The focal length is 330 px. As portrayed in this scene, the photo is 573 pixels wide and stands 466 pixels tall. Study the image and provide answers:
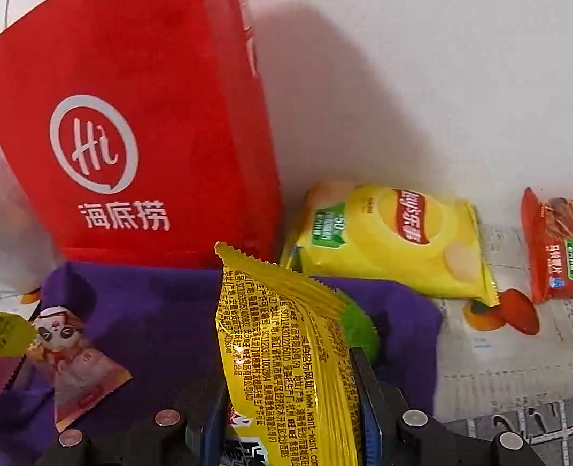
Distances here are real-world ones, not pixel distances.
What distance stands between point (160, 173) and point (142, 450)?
7.29 inches

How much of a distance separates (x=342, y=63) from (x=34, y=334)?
0.31 m

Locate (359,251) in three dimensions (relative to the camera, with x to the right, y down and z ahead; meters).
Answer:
(0.058, 0.014, 0.255)

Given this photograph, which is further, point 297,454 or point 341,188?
point 341,188

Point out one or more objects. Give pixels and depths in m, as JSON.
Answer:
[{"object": "pink triangular packet", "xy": [74, 363], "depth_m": 0.192}, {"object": "purple bin", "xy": [157, 320], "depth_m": 0.264}, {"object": "yellow snack packet", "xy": [291, 384], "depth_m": 0.076}, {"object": "yellow chips bag", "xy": [387, 239], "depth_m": 0.260}]

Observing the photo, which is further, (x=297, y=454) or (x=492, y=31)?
(x=492, y=31)

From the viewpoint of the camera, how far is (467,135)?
0.28m

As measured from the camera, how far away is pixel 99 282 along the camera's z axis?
0.28 m

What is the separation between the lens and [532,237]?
26.6cm

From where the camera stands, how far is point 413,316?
215mm

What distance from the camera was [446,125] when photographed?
28.1cm

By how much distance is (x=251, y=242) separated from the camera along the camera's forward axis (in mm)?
246

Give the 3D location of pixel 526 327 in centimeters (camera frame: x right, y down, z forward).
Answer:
(21.4, 7.7, 22.7)

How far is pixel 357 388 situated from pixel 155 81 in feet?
0.59

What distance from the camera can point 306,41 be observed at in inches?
10.00

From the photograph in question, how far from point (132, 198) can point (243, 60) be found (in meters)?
0.13

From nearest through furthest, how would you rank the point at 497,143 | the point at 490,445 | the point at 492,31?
the point at 490,445, the point at 492,31, the point at 497,143

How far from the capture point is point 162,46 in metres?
0.15
